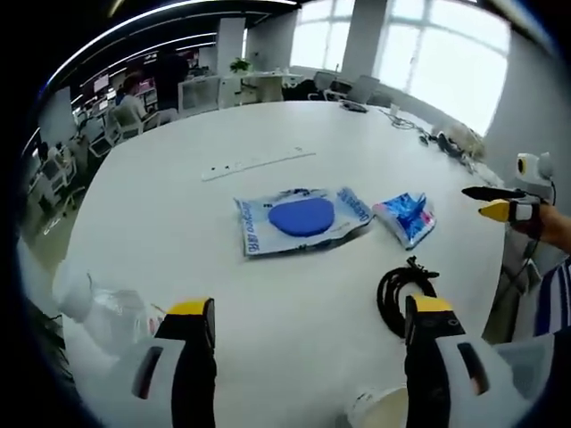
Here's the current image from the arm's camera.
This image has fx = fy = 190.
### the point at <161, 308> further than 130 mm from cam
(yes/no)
Yes.

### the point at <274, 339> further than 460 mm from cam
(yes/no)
No.

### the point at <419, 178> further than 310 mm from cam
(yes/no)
Yes.

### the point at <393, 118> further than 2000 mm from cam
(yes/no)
No.

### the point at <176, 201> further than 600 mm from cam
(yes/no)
No.

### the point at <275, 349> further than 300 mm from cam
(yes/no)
No.

